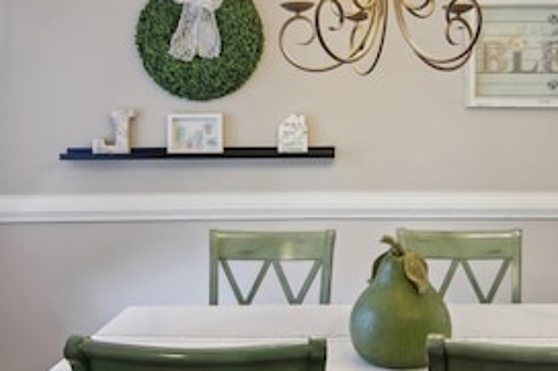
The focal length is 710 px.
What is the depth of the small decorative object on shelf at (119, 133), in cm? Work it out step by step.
Edges: (92, 152), (137, 110)
Physical size: about 26.4 cm
Size in the image = sqrt((137 - 92)^2 + (152 - 110)^2) = 62 px
Depth = focal length * physical size / size in the image = 710 * 26.4 / 62 = 302.3 cm
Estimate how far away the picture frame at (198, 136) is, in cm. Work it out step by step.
Edges: (166, 133), (224, 133)
Physical size: about 25.4 cm
Size in the image = 224 - 166 = 58 px
Depth = focal length * physical size / size in the image = 710 * 25.4 / 58 = 310.9 cm
